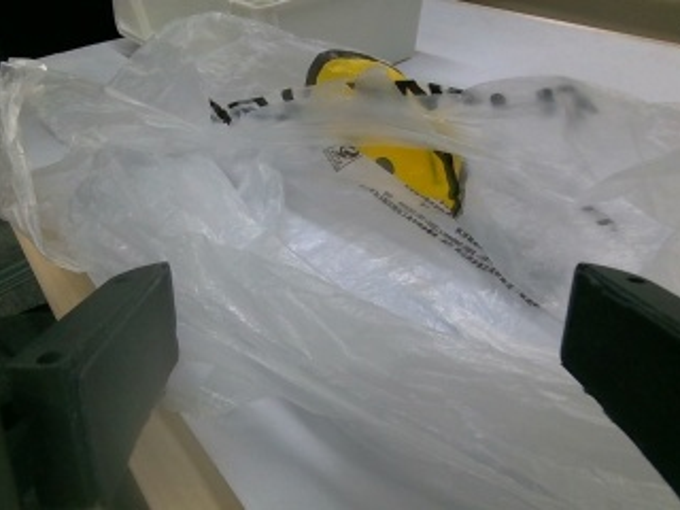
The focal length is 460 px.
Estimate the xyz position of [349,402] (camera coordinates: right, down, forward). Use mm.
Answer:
(4, 57, 179)

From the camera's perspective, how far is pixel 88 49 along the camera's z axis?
1.655ft

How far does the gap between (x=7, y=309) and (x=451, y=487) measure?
138.4cm

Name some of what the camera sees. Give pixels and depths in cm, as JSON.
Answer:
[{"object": "bag", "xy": [324, 243], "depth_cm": 23.6}]

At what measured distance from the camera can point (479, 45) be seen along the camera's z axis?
17.40 inches

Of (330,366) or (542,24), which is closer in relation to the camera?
(330,366)

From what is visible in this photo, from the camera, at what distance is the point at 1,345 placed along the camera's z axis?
321mm

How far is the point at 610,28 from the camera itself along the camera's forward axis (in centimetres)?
135.4

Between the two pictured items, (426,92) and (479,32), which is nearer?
(426,92)

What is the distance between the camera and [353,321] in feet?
0.66

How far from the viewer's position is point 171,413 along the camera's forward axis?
18.2 centimetres

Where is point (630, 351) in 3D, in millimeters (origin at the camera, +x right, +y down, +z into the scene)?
(47, 16, 77)

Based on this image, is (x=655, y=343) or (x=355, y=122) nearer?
(x=655, y=343)

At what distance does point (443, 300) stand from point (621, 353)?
0.13 m

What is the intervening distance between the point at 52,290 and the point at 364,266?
0.17 meters

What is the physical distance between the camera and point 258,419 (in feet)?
0.58

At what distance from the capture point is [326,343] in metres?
0.20

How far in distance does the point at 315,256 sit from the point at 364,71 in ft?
0.32
